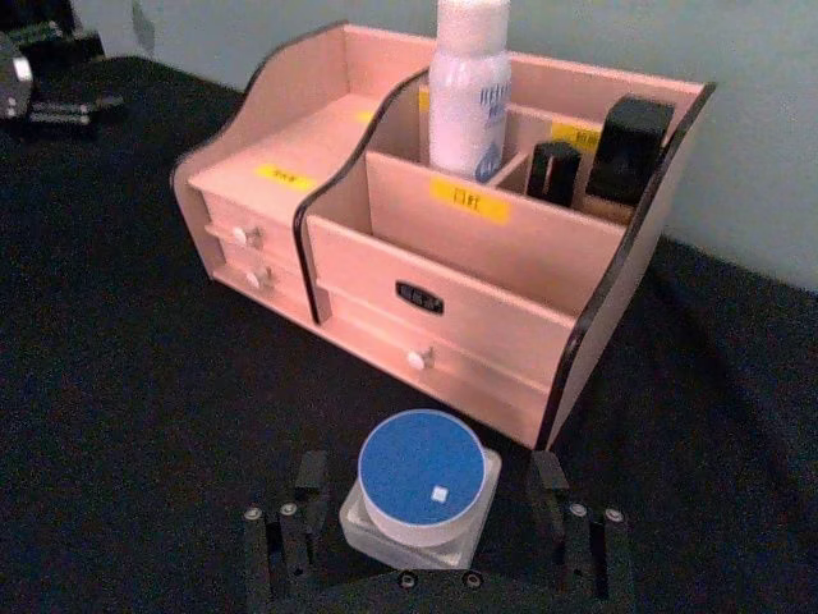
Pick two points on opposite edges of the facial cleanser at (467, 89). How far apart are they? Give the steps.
True size ≈ 4.2 cm
Edges: (429, 89), (508, 91)
Apparent size = √((508 − 429)² + (91 − 89)²) = 79 px
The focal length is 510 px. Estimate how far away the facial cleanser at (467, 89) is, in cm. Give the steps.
Depth = focal length × true size ÷ apparent size = 510 × 4.2 ÷ 79 = 27.1 cm
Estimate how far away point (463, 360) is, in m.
0.280
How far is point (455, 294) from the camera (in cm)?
24.8
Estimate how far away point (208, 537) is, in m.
0.247
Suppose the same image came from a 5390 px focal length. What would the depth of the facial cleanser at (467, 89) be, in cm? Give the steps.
Depth = focal length × true size ÷ apparent size = 5390 × 4.2 ÷ 79 = 286.6 cm
